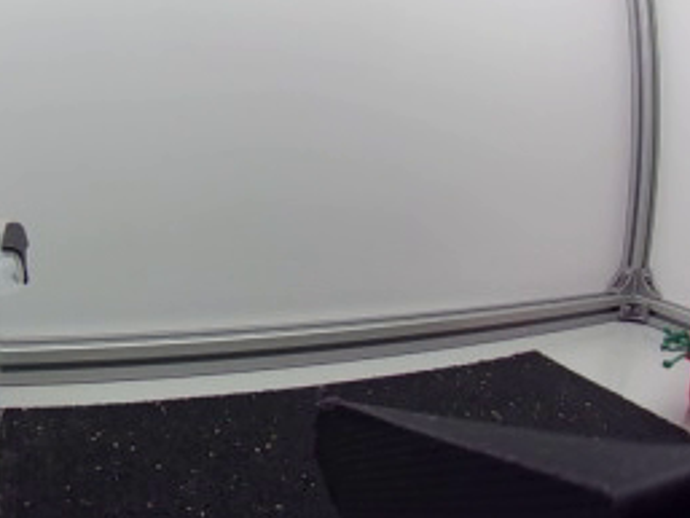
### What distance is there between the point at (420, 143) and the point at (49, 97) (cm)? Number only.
43.8

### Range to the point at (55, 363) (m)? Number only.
0.542

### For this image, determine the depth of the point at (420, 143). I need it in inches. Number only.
29.5

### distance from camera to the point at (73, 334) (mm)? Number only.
584

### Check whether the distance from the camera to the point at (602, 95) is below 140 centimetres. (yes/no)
yes

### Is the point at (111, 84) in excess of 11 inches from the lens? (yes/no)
yes

